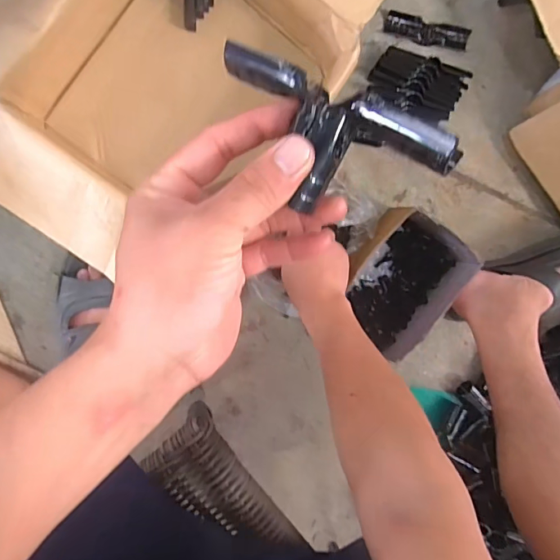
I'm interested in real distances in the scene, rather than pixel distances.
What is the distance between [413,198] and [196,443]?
1.573 ft

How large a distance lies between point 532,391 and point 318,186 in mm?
465

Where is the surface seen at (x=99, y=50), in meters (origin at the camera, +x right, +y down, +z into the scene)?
(-0.245, -0.311, 0.601)

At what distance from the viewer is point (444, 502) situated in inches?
12.87

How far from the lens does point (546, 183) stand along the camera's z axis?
0.685m

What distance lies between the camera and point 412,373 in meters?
0.723

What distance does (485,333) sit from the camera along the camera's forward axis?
23.92 inches

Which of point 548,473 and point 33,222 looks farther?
point 33,222

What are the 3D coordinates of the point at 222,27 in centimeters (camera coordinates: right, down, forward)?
(-8.1, -35.6, 62.8)

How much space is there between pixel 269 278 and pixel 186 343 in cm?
43.6

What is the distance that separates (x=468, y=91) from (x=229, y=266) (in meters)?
0.629

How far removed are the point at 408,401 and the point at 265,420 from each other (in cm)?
32.7

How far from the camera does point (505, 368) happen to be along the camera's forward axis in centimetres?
57.2

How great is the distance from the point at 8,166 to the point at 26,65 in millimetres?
115

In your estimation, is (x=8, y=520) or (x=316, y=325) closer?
(x=8, y=520)

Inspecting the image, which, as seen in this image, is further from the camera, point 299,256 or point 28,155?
point 28,155

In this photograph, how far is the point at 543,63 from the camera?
0.715 meters

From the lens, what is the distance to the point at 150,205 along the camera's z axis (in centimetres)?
21.7

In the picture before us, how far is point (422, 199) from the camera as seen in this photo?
27.49 inches

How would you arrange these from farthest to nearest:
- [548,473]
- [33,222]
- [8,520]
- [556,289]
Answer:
[556,289] > [33,222] > [548,473] > [8,520]

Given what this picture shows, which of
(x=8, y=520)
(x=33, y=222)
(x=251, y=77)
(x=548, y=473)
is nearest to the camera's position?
(x=8, y=520)

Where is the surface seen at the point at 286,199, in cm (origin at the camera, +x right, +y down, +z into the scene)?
(0.3, -3.9, 21.7)

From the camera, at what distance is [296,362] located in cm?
69.3
